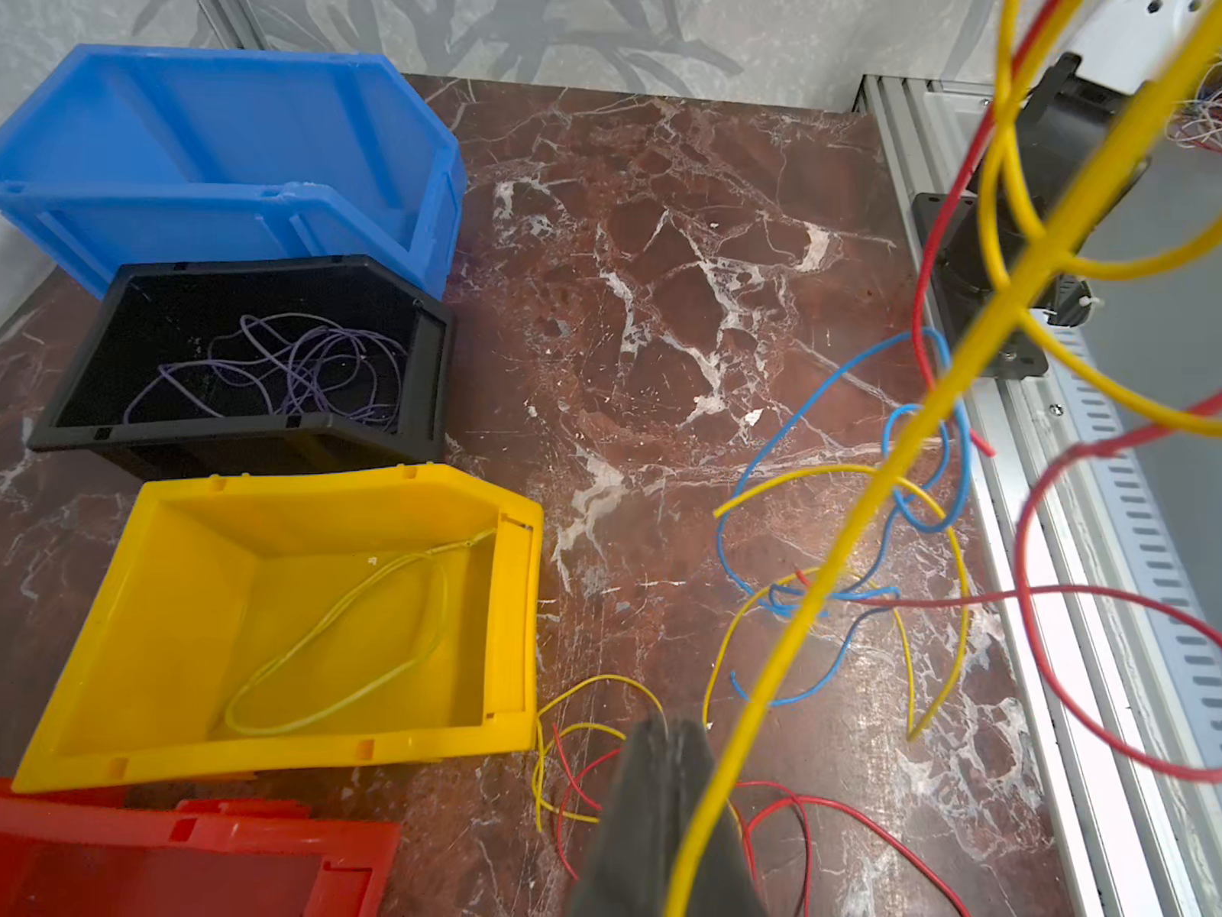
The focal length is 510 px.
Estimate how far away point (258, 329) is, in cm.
34.6
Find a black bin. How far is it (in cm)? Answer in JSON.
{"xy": [172, 310], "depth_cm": 32.5}
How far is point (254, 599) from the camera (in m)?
0.30
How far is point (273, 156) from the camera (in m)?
0.41
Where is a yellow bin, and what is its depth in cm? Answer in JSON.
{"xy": [244, 555], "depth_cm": 29.6}
